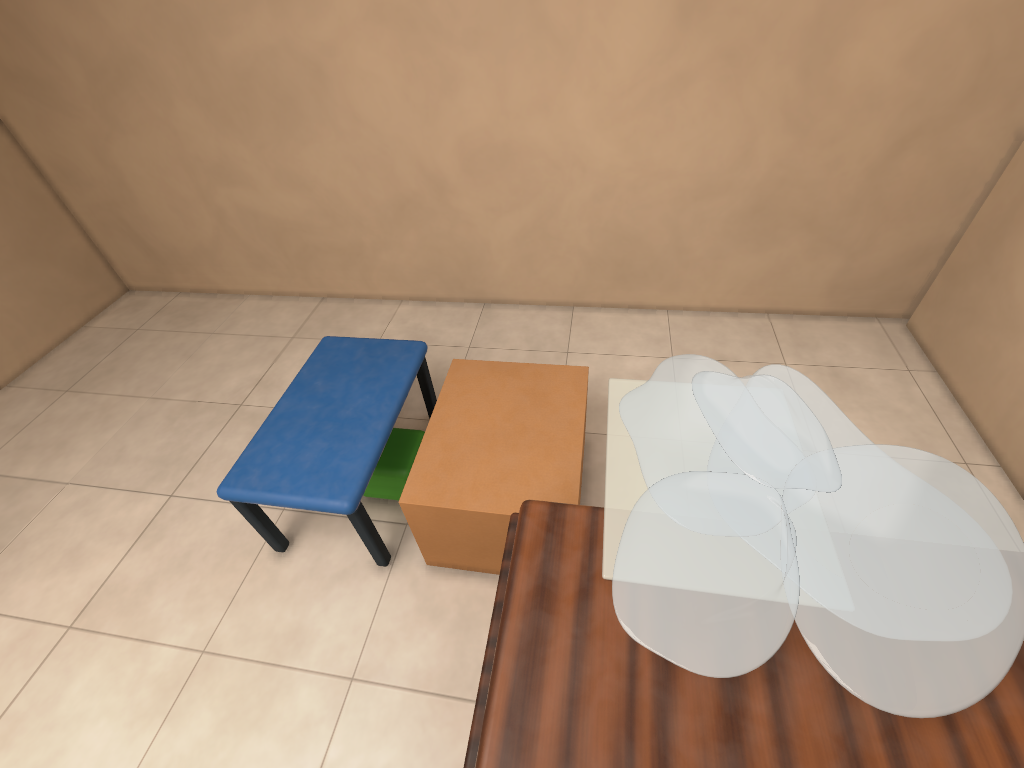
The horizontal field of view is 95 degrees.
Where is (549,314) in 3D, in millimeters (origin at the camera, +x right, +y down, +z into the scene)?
(184, -340, 2313)

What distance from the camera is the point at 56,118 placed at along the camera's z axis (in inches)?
82.59

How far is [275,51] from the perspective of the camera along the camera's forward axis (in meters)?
1.764

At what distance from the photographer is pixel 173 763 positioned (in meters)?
1.141

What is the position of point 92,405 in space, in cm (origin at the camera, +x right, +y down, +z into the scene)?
(-185.0, 9.5, 208.4)

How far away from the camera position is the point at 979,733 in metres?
0.500

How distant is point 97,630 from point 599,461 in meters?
1.613

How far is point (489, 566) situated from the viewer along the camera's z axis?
137.9 cm

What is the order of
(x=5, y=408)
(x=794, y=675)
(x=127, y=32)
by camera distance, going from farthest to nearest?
(x=5, y=408)
(x=127, y=32)
(x=794, y=675)

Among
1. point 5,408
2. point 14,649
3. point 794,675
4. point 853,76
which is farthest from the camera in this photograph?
point 5,408

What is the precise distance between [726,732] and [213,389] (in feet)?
7.392

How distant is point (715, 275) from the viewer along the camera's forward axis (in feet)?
6.903

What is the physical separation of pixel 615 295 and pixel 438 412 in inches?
48.16

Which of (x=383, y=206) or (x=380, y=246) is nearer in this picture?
(x=383, y=206)

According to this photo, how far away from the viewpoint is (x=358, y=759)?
112.0 cm

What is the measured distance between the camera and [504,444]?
130.4 cm

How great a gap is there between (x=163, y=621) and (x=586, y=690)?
1.427 meters

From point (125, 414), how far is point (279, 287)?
3.087 feet

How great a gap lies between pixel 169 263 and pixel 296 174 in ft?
3.528

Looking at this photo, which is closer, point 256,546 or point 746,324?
point 256,546

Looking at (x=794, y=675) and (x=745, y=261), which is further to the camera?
(x=745, y=261)

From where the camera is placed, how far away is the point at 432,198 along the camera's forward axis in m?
2.070

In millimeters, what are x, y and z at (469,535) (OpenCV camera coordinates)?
(-113, 404, 1261)
